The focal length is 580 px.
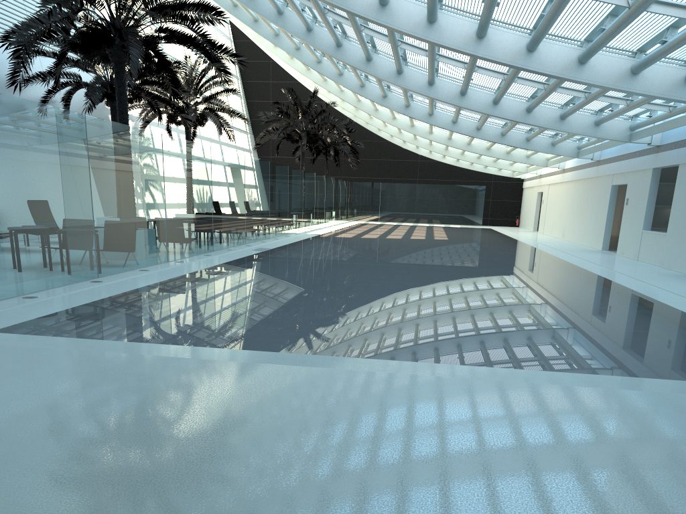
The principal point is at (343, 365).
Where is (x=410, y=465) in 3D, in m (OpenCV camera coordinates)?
(0.39, 0.58, 3.37)

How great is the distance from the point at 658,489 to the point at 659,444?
72cm

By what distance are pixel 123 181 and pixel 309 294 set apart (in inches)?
170

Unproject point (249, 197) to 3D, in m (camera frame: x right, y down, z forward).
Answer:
(-2.93, -5.27, 18.31)

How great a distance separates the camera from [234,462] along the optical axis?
3.34 m

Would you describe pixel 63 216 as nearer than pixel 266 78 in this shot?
Yes

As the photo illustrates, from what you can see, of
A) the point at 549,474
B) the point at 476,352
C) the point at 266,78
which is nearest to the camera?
the point at 549,474

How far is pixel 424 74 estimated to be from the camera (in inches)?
654

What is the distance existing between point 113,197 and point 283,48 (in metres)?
15.4

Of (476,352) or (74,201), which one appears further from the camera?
(74,201)

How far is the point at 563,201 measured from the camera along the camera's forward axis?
27930 millimetres

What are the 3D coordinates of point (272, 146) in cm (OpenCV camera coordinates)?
(-505, -1564, 4172)

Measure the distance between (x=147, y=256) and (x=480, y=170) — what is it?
32763 mm

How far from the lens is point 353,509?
9.42 feet

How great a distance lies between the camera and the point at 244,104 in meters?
40.5

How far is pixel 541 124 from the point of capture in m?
16.5

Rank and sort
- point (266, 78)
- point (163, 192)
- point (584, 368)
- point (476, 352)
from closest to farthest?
point (584, 368) → point (476, 352) → point (163, 192) → point (266, 78)

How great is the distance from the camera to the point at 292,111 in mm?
29531

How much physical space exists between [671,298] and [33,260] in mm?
10503

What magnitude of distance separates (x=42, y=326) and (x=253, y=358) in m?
2.82

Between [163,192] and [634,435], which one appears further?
[163,192]

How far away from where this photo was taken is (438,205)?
3994cm

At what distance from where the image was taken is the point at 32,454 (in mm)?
3350
